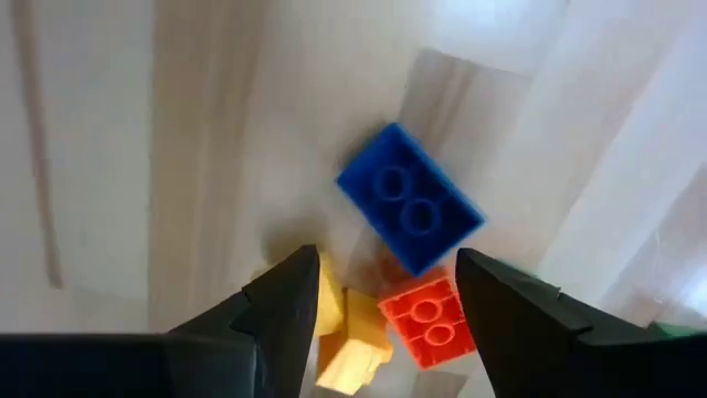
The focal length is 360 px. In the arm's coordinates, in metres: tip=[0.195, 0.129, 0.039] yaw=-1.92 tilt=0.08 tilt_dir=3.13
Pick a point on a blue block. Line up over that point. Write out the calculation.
Blue block: pixel (411, 212)
Where the gripper would land: (385, 225)
Gap right in the picture ≈ 0.009 m
Gap up in the picture ≈ 0.005 m
Picture right, in the arm's axes = (cos(yaw), sin(yaw)) = (cos(-1.92), sin(-1.92)) = (-0.342, -0.940)
Picture up, in the arm's axes = (-sin(yaw), cos(yaw)) = (0.940, -0.342)
Move = gap right · picture right + gap up · picture up = 0.009 · (-0.342, -0.940) + 0.005 · (0.940, -0.342) = (0.002, -0.010) m
Target = tip + move = (0.195, 0.129) + (0.002, -0.010) = (0.197, 0.119) m
Length of the move = √(0.002² + (-0.010)²) = 0.010 m
Lined up before moving (within 0.02 m)? 0.010 < 0.02, so yes
